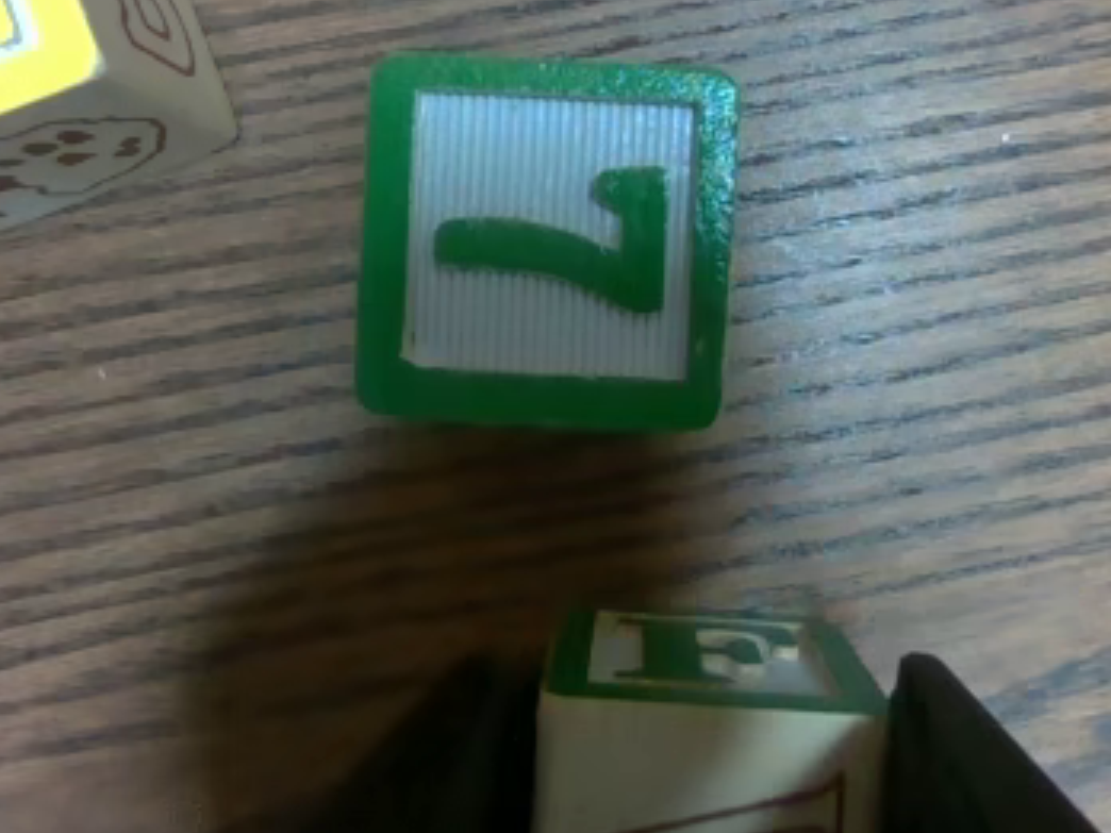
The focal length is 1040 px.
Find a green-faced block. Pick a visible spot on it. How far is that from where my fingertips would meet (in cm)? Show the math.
Where the fingertips would meet: at (662, 715), depth: about 9.5 cm
Green-faced block: at (547, 164), depth: about 8.3 cm
Forward = object depth - fingertip depth = 8.3 - 9.5 = -1.2 cm
Right of the fingertips: about -0.9 cm
Down from the fingertips: about -4.8 cm
Total distance = sqrt(forward^2 + right^2 + down^2) = sqrt((-1.2)^2 + (-0.9)^2 + (-4.8)^2) = 5.0 cm
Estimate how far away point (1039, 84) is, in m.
0.115
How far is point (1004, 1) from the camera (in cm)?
11.4
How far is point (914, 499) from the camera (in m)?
0.115
